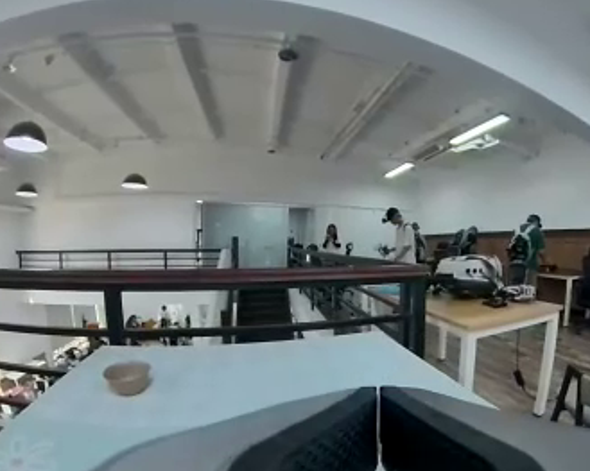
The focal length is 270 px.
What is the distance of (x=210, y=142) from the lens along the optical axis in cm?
577.0

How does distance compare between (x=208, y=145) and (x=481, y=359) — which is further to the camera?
(x=208, y=145)

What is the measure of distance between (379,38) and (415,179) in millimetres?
5262

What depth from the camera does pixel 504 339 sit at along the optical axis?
233.6 cm

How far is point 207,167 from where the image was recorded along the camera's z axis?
5.74 metres

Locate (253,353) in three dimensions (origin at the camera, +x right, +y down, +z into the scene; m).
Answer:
(-0.138, 0.359, 0.813)

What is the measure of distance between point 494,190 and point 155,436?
582.3cm

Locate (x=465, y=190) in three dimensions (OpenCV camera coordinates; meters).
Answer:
(3.592, -1.046, 5.044)

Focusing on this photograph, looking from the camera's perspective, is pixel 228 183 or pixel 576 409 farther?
pixel 228 183

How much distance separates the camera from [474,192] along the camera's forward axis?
484.4cm

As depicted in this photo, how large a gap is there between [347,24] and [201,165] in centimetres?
510.7

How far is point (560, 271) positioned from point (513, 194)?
1.73 metres

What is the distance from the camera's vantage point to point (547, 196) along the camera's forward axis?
3177 millimetres

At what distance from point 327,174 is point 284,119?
4.867 ft

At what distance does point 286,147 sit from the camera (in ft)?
19.19

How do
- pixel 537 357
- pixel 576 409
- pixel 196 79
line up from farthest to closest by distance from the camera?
pixel 196 79 > pixel 537 357 > pixel 576 409

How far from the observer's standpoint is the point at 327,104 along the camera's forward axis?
458.6 cm

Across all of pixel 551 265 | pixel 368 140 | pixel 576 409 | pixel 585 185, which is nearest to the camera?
pixel 576 409

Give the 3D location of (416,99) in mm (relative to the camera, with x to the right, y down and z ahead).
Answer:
(1787, -2196, 3738)

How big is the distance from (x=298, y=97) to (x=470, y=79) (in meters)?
3.57

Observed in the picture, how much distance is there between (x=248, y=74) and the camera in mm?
4081

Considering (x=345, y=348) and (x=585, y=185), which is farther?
(x=585, y=185)

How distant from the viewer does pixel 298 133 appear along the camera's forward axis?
5841 millimetres
